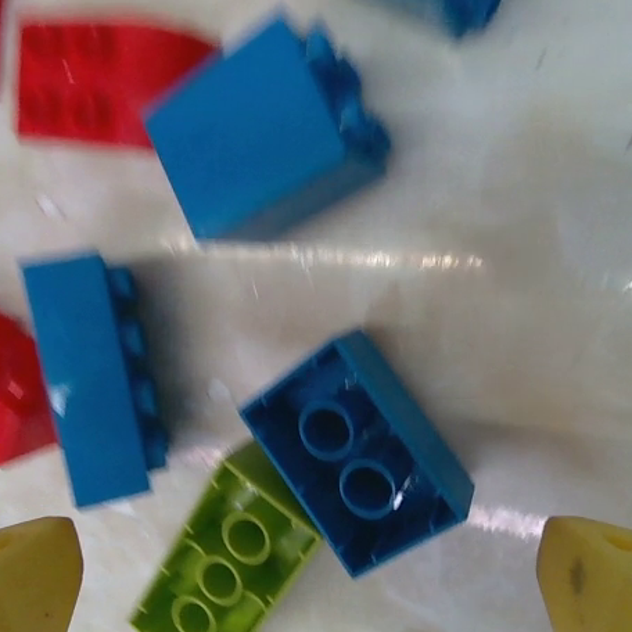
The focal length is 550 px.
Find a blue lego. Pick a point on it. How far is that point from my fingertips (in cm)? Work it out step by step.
Where the fingertips would meet: at (310, 544), depth ≈ 9.3 cm
Blue lego: at (268, 137), depth ≈ 10.9 cm
Forward = object depth - fingertip depth = 10.9 - 9.3 = 1.6 cm
Right of the fingertips ≈ -0.8 cm
Down from the fingertips ≈ -7.6 cm
Total distance = sqrt(forward^2 + right^2 + down^2) = sqrt(1.6^2 + (-0.8)^2 + (-7.6)^2) = 7.8 cm
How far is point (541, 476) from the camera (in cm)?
12.9
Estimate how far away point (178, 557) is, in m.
0.148
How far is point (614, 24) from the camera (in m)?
0.111
